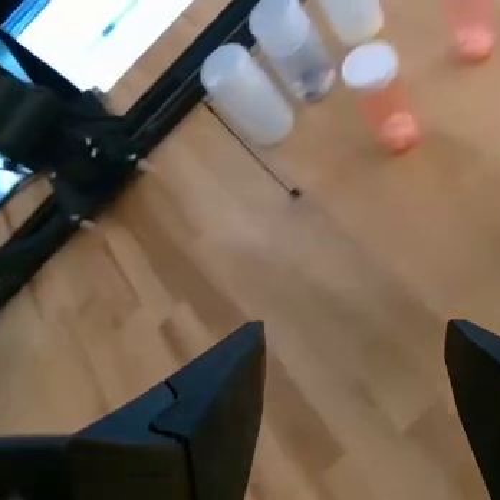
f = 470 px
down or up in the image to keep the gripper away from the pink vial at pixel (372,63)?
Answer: Down.
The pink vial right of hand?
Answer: Yes.
